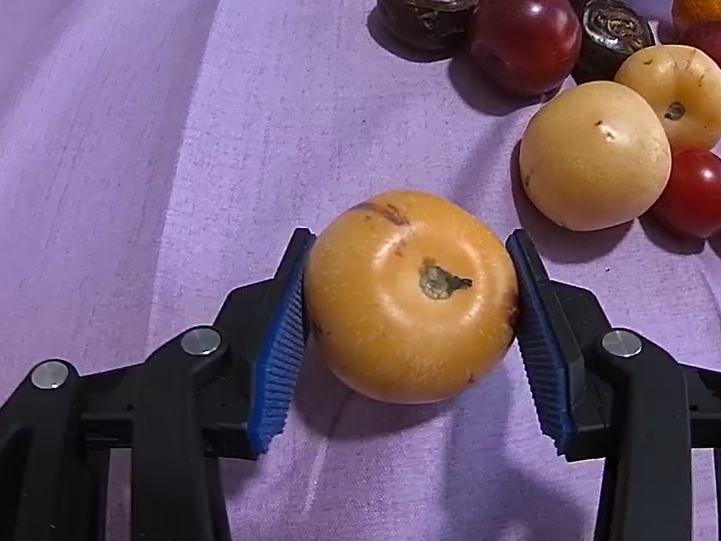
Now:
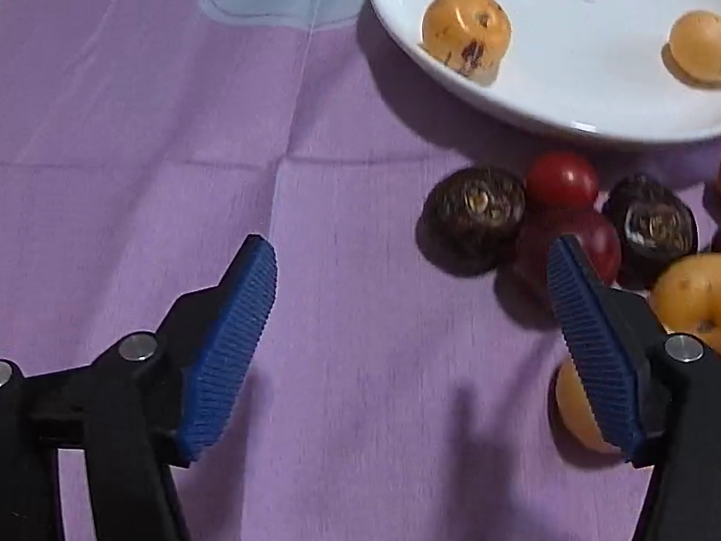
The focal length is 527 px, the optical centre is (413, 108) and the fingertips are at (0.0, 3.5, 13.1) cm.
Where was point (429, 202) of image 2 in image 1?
out of view
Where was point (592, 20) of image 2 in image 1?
out of view
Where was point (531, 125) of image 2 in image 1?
out of view
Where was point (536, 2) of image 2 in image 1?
out of view
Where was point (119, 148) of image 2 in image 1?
out of view
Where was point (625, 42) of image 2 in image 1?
out of view
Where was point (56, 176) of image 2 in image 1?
out of view
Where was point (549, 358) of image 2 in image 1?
[509, 141]
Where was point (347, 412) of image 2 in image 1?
[285, 182]
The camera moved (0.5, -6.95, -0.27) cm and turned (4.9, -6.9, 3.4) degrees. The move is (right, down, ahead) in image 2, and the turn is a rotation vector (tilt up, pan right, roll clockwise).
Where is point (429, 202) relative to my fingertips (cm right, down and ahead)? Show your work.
In image 1: out of view, so can't triangulate
Depth ≈ 20.7 cm
Right of the camera = (x - centre x) · depth / focal length = (429 - 413) · 20.7 / 527 = 0.6 cm
Down from the camera = (y - centre y) · depth / focal length = (202 - 108) · 20.7 / 527 = 3.7 cm
From the fingertips = (right, down, depth) - fingertips = (0.6, 3.7, 20.7) - (0.0, 3.5, 13.1) = (0.6, 0.2, 7.6) cm
Would the fingertips close on that exact spot? no
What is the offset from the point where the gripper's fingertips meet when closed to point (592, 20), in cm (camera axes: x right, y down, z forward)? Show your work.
In image 1: out of view, so can't triangulate
Depth ≈ 31.7 cm
Right of the camera ≈ 11.3 cm
Down from the camera ≈ -5.6 cm
From the fingertips = (right, down, depth) - fingertips = (11.3, -5.6, 31.7) - (0.0, 3.5, 13.1) = (11.3, -9.1, 18.6) cm
Would the fingertips close on that exact spot? no
